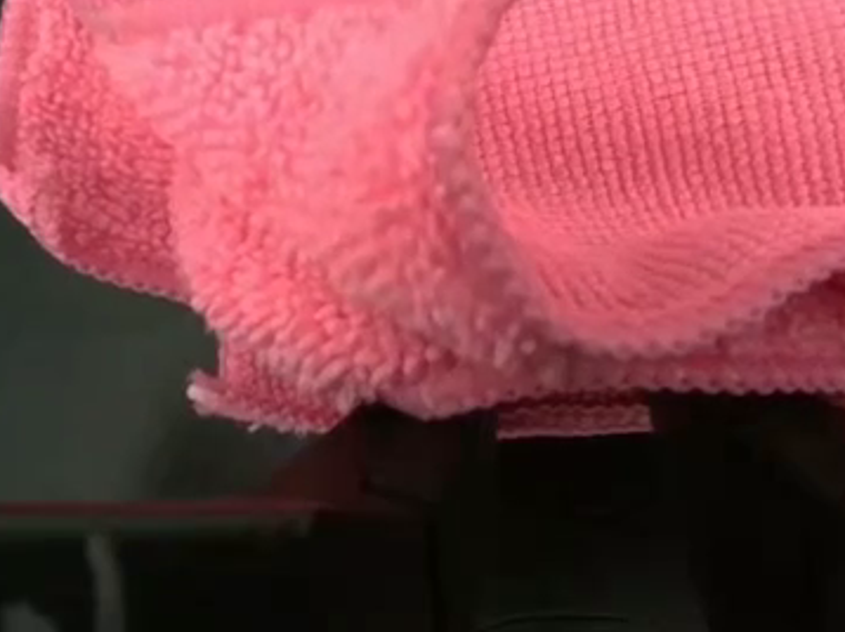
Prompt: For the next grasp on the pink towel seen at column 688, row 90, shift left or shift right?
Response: Right

